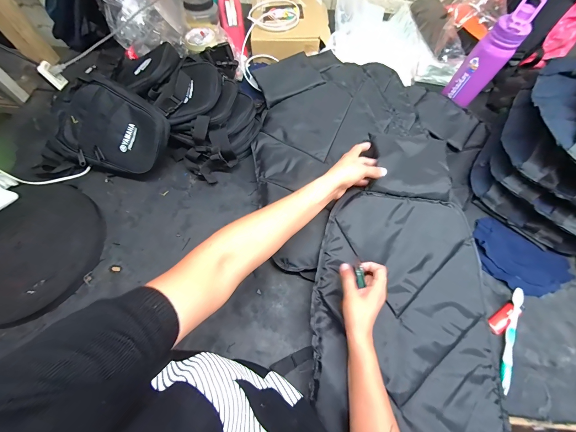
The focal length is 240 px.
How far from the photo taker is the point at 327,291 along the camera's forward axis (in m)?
0.437

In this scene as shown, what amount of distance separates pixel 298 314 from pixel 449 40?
811 millimetres

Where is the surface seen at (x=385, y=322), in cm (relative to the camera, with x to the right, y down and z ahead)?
(17.3, 18.8, 42.9)

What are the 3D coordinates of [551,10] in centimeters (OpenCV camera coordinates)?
(72.3, -56.5, 66.8)

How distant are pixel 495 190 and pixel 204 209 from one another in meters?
0.642

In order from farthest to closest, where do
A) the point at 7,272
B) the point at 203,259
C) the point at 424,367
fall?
1. the point at 7,272
2. the point at 424,367
3. the point at 203,259

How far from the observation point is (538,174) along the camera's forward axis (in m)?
0.462

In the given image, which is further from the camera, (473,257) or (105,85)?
(105,85)

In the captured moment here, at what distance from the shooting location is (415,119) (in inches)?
23.29

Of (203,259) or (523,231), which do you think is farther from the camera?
(523,231)

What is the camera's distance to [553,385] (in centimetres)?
40.3

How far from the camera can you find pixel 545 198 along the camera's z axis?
0.473m

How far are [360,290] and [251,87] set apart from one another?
0.624m

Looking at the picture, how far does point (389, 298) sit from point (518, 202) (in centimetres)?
35.9

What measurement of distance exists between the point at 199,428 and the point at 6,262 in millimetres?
549

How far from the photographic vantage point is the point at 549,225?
0.490 metres

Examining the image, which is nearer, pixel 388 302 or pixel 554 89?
pixel 388 302

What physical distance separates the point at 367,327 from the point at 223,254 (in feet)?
0.806

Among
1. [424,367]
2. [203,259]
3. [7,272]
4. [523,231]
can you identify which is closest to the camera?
[203,259]

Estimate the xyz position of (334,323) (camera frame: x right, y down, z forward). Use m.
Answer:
(0.079, 0.183, 0.412)

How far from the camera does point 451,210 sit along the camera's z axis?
462 millimetres

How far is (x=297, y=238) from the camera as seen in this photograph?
0.479 meters

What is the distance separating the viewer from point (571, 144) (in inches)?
16.26
